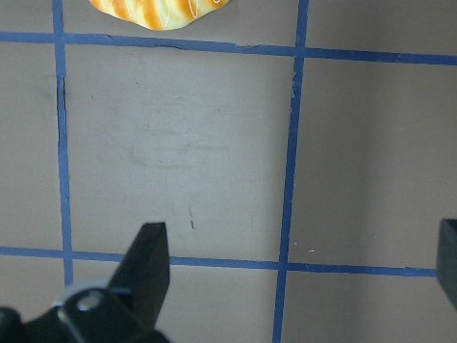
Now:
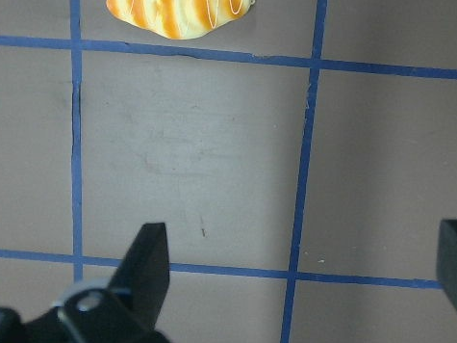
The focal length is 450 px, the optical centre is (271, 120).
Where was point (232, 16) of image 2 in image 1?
[213, 6]
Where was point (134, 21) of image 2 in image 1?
[115, 13]
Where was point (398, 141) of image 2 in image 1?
[386, 128]
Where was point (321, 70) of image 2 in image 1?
[306, 59]
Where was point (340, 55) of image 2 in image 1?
[324, 43]
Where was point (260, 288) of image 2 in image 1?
[251, 280]
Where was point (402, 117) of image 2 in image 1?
[389, 104]
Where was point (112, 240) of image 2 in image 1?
[101, 234]
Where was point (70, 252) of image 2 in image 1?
[60, 248]
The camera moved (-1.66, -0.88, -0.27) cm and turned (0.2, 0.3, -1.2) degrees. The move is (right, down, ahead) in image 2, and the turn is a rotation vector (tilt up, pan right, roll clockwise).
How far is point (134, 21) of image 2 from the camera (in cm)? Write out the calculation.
Match in image 1: (115, 13)
Lens distortion: small
With the camera's turn undone = (115, 13) rotated by (-0.2, -0.3, 1.2) degrees = (115, 11)
Disparity in x = 115 - 134 = -19 px
Pixels from centre = 115 - 271 = -156 px
Depth = (focal length * move right - pixels from centre * move ahead) / disparity = (450 * (-1.66) - (-156) * (-0.27)) / (-19) = (-747 - 42.12) / (-19) = -789.12 / (-19) = 41.5 cm
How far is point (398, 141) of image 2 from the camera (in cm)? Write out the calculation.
Match in image 1: (386, 128)
Lens distortion: small
With the camera's turn undone = (386, 128) rotated by (-0.2, -0.3, 1.2) degrees = (383, 132)
Disparity in x = 383 - 398 = -15 px
Pixels from centre = 383 - 271 = 112 px
Depth = (focal length * move right - pixels from centre * move ahead) / disparity = (450 * (-1.66) - 112 * (-0.27)) / (-15) = (-747 - (-30.24)) / (-15) = -716.76 / (-15) = 47.8 cm
